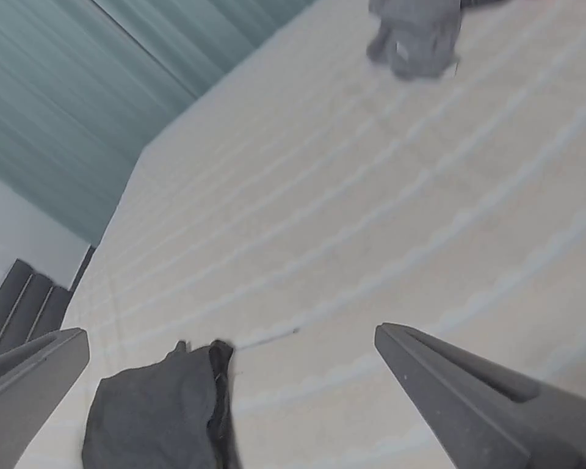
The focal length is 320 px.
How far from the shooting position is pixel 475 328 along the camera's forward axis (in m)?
0.255

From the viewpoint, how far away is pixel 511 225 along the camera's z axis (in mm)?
275

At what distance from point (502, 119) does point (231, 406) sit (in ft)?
1.458

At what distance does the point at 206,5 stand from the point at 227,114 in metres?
0.823

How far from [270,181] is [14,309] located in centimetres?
220.0

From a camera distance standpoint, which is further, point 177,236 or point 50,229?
point 50,229

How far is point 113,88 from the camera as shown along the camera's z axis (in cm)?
145.3

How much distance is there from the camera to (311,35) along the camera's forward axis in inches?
34.09

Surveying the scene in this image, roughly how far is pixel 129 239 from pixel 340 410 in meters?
0.760

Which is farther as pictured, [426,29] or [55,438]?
[55,438]

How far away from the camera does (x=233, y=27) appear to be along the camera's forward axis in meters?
1.350

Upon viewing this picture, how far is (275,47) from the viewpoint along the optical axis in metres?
1.033

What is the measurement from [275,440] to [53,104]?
2.054 meters

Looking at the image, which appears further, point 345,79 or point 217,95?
point 217,95

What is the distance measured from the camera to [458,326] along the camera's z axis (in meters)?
0.265

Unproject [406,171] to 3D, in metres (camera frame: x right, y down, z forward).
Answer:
(0.141, -0.073, 0.384)

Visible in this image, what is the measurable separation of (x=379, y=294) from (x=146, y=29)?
1.647 m

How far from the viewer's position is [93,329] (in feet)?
2.122

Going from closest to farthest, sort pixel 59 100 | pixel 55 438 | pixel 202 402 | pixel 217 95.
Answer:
pixel 202 402 → pixel 55 438 → pixel 217 95 → pixel 59 100

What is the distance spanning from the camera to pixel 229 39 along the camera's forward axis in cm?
139.0

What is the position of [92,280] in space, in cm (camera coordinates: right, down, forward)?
(-58.8, 15.9, 83.3)

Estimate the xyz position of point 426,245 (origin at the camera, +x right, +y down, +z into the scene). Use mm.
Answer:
(135, 14, 322)

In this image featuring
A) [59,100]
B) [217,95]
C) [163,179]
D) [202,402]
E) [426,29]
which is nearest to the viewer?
[202,402]
